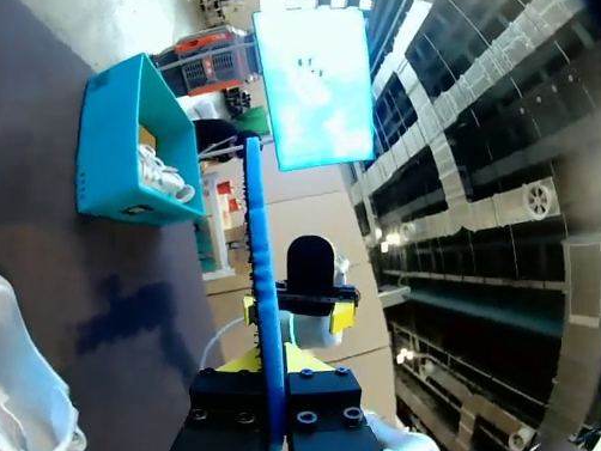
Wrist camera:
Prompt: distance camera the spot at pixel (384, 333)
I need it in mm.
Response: about 2049 millimeters

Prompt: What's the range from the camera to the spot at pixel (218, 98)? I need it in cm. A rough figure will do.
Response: about 582 centimeters

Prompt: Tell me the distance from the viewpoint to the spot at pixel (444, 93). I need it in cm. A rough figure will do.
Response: about 420 centimeters

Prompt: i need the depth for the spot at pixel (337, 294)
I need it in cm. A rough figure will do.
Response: about 32 centimeters

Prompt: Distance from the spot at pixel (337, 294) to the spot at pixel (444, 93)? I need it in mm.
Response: about 5722 millimeters

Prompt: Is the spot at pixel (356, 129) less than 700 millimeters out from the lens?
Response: no

